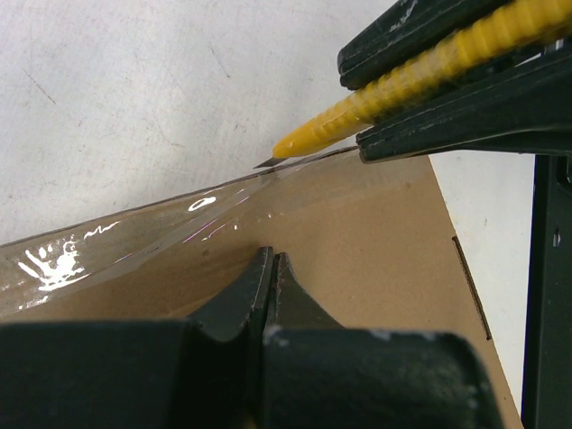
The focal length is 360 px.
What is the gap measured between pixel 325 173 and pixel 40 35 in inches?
6.58

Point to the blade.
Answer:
[266, 162]

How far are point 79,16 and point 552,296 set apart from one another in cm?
41.3

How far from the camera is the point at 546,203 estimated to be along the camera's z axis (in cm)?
33.0

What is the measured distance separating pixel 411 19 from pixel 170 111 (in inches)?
5.83

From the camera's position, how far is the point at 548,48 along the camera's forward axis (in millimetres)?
83

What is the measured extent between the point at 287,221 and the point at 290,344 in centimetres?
13.8

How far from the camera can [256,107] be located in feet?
0.75

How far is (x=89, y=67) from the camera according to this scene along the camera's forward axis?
193 millimetres

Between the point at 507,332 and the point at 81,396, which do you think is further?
the point at 507,332

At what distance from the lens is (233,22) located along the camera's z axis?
23.2 centimetres

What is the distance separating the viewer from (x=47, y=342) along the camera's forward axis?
0.03 metres

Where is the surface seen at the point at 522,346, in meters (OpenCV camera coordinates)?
(0.195, 0.109, 0.288)

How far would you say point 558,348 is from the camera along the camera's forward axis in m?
0.30

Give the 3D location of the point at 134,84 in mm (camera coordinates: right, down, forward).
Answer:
(-86, -74, 201)

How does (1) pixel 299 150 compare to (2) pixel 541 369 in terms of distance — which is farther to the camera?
(2) pixel 541 369

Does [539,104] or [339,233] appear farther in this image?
[339,233]

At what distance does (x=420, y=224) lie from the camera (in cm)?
18.4
